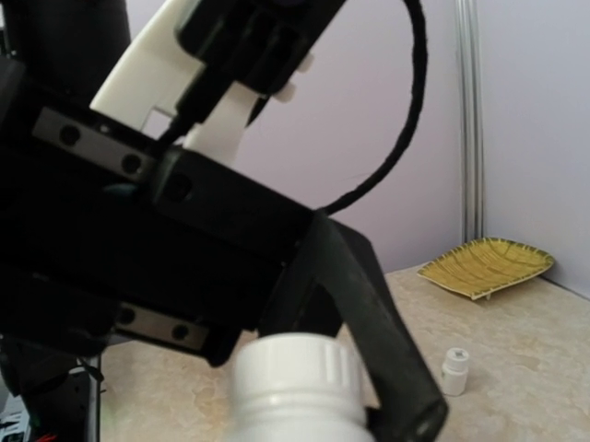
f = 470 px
<question>I want to know how far the spot at column 537, row 332 is from the camera.</question>
<answer>59.0 cm</answer>
<question>Estimate the distance from the camera to the spot at column 550, row 79.</question>
<answer>67.6 cm</answer>
<question>From this vantage point, how far off is the spot at column 166, row 373?</question>
<answer>60.9 cm</answer>
<question>Distance between the spot at column 87, row 153 and the spot at column 550, row 79 please</question>
<answer>75.3 cm</answer>
<question>Which of the spot at column 477, row 306 and the spot at column 346, row 393 is at the greater distance from the camera?</question>
<answer>The spot at column 477, row 306</answer>
<question>What distance separates the spot at column 87, row 153 from the camera?</question>
<answer>12.8 cm</answer>
<question>Does the spot at column 564, row 227 lie beyond 200 cm of the camera?</question>
<answer>No</answer>
<question>Tell me the distance between the spot at column 346, row 393 and the spot at column 166, row 373.</question>
<answer>57.7 cm</answer>
